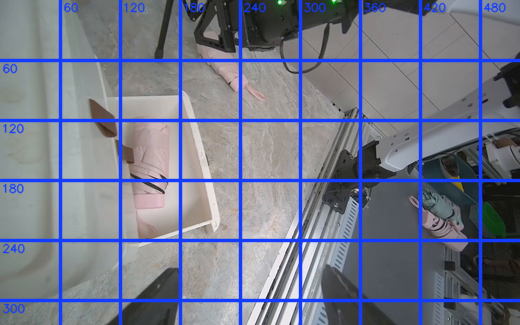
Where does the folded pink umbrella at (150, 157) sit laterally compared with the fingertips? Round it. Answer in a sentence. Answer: The lateral move that lines the hand up with the folded pink umbrella at (150, 157) is 19cm left.
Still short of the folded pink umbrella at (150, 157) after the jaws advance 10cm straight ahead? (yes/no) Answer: yes
